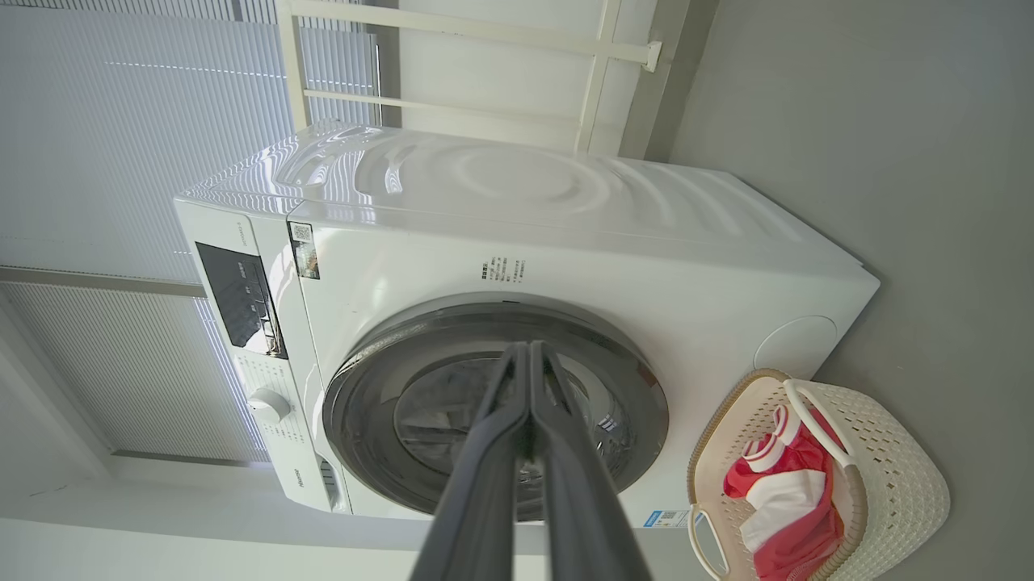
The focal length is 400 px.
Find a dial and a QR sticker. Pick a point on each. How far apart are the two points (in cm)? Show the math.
Dial: at (267, 405), depth ~ 57.1 cm
QR sticker: at (305, 250), depth ~ 44.0 cm
Gap in the image plane ~ 23.7 cm
Depth gap = 57.1 - 44.0 = 13.1 cm
Total distance = sqrt(gap in the image plane**2 + depth gap**2) = sqrt(23.7**2 + 13.1**2) = 27.1 cm
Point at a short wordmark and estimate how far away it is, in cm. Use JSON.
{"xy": [302, 470], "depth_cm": 67.5}
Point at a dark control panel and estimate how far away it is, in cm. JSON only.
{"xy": [242, 298], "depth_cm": 48.3}
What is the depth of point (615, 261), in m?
0.444
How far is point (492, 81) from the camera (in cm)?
118.9
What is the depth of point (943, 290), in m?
0.415
